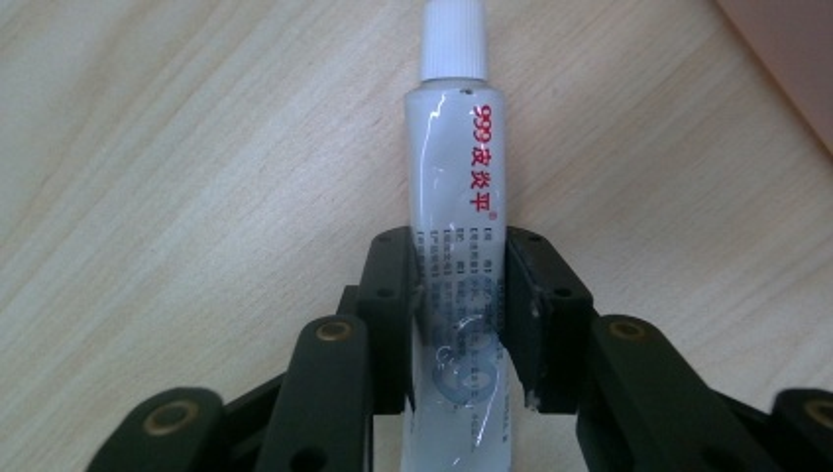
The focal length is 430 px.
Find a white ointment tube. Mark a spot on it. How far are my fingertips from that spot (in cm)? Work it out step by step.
Where the fingertips would meet: pixel (455, 260), depth ≈ 11.2 cm
White ointment tube: pixel (456, 185), depth ≈ 8.3 cm
Forward = object depth - fingertip depth = 8.3 - 11.2 = -2.9 cm
Right of the fingertips ≈ -0.2 cm
Down from the fingertips ≈ -1.6 cm
Distance = √(forward² + right² + down²) = √((-2.9)² + (-0.2)² + (-1.6)²) = 3.3 cm
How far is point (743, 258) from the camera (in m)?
0.106
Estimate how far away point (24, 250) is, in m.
0.106
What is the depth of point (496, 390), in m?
0.089
